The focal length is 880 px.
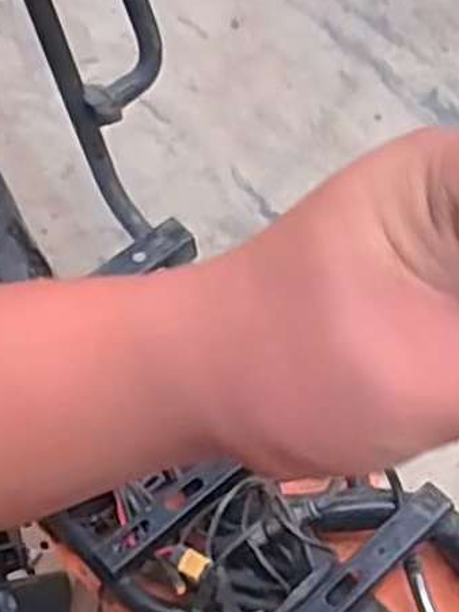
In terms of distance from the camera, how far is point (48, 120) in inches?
45.90

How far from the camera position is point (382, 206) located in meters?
0.186

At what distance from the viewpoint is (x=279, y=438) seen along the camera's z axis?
0.655 feet

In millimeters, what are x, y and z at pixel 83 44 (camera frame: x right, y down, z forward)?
(-183, -332, 1176)

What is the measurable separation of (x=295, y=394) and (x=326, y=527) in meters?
0.448

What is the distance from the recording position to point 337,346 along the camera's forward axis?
182mm

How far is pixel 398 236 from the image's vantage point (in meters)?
0.185

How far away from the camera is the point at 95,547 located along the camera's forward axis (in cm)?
58.3

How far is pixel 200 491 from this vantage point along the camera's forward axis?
0.599m

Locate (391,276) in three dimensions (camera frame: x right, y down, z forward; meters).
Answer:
(0.034, -0.006, 0.185)

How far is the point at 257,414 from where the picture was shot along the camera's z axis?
0.200m

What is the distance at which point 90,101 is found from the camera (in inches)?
27.22

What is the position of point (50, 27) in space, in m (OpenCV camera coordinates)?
(-0.125, -0.196, 0.657)
